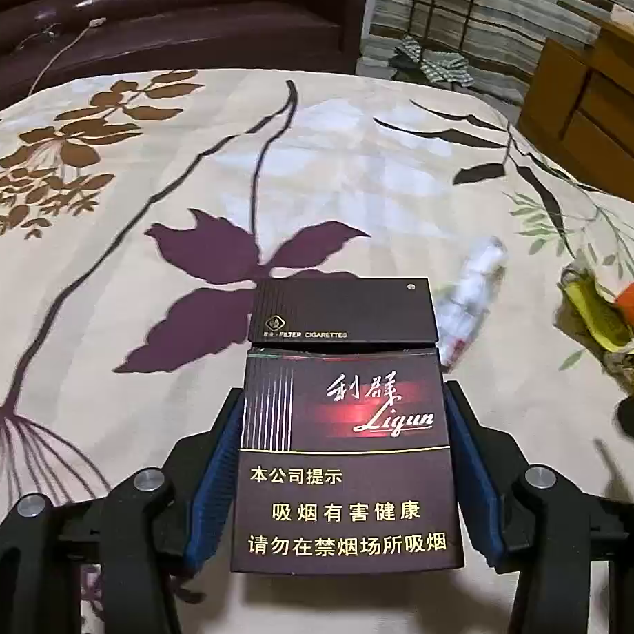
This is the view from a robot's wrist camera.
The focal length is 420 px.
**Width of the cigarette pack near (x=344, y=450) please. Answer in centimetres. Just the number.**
5.3

